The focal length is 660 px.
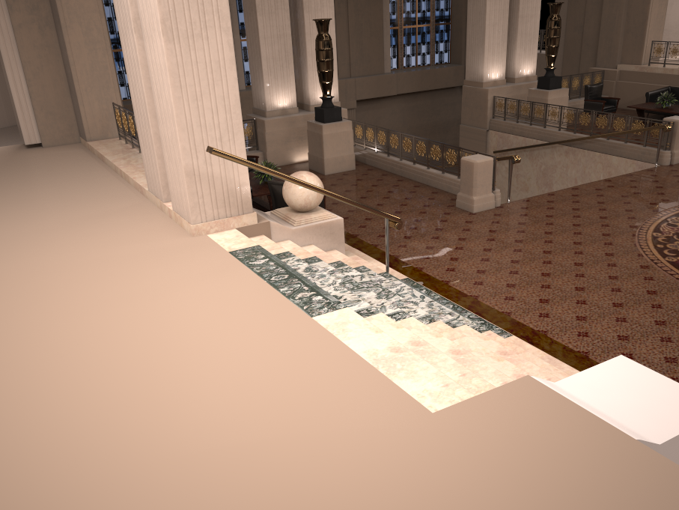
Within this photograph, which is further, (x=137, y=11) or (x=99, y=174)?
(x=99, y=174)

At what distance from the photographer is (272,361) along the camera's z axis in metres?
4.51

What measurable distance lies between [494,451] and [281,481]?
115 cm

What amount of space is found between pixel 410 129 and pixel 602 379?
20803 millimetres

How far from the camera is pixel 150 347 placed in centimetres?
481

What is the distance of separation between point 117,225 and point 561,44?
55.5 feet

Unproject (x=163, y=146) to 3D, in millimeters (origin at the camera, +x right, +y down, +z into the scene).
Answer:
(-1898, -1160, 7317)

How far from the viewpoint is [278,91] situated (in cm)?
1404

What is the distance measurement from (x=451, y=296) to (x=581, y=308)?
4.72ft

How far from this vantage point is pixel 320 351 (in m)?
4.60

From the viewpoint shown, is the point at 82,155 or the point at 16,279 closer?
the point at 16,279

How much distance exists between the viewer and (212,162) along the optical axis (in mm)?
6995

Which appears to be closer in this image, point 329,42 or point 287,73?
point 329,42

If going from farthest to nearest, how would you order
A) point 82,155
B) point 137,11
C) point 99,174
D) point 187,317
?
point 82,155 → point 99,174 → point 137,11 → point 187,317

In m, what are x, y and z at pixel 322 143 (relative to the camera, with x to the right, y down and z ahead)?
(-0.33, -2.15, 13.10)

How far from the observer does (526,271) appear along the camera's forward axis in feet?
27.0

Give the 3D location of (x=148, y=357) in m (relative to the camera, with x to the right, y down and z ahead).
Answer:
(-1.35, 0.73, 4.66)

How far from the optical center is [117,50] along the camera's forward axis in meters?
19.2

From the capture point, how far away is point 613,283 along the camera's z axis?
7.74 m

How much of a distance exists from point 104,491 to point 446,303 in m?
4.52

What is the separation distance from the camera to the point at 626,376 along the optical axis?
437 cm

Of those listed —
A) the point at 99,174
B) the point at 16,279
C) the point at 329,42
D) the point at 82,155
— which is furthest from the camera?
the point at 329,42

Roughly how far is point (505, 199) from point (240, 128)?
10905 mm
